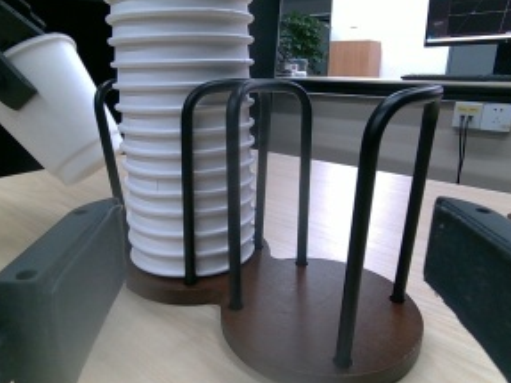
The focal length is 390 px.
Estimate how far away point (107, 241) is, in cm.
8.6
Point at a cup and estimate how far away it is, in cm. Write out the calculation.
Position in the image: (52, 125)
Edge pixels: (20, 141), (88, 73)
Apparent size = √((88 − 20)² + (141 − 73)²) = 96 px
True size ≈ 7.3 cm
Depth = focal length × true size ÷ apparent size = 390 × 7.3 ÷ 96 = 29.7 cm
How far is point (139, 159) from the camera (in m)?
0.225
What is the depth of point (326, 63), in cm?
452.2
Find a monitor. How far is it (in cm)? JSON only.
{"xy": [508, 13], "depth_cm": 144.2}
